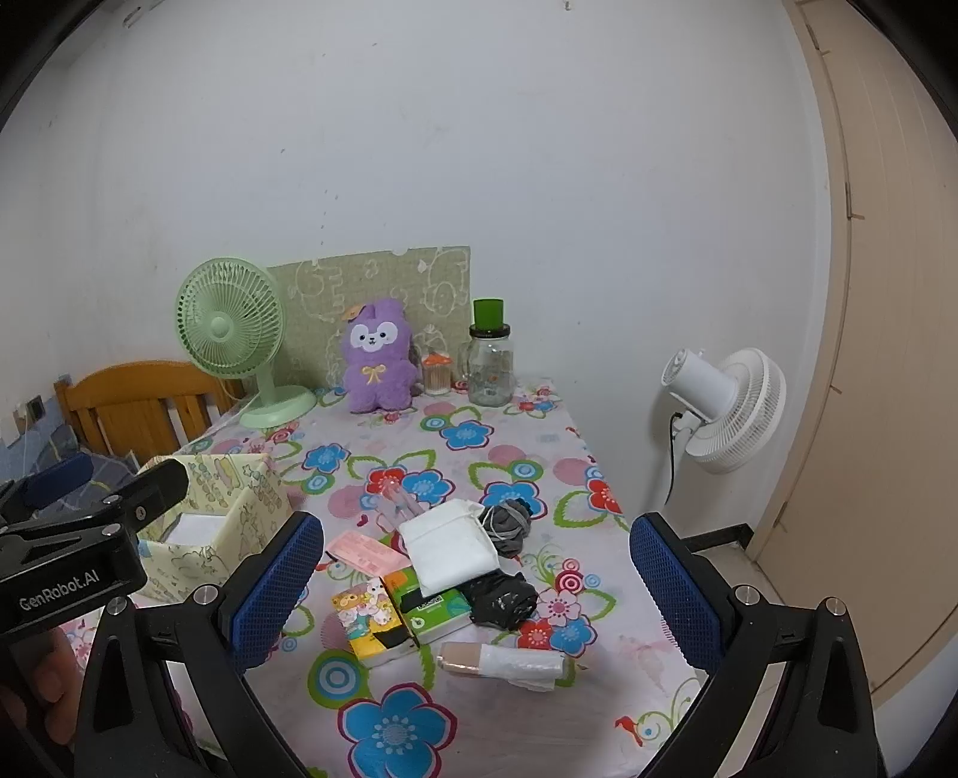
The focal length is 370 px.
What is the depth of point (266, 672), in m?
0.214
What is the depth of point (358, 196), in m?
0.617
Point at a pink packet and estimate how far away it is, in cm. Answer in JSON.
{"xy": [365, 553], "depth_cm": 34.5}
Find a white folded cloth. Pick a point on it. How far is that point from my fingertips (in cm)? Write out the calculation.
Where the fingertips would meet: pixel (478, 511), depth ≈ 12.9 cm
White folded cloth: pixel (446, 548), depth ≈ 30.3 cm
Ahead = object depth − fingertip depth = 30.3 − 12.9 = 17.4 cm
Right of the fingertips ≈ -2.7 cm
Down from the fingertips ≈ 8.4 cm
Distance = √(ahead² + right² + down²) = √(17.4² + (-2.7)² + 8.4²) = 19.5 cm
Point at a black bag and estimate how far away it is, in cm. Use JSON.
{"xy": [503, 598], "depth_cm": 26.1}
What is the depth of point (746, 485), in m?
1.002
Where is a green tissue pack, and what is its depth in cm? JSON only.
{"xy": [433, 610], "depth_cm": 26.7}
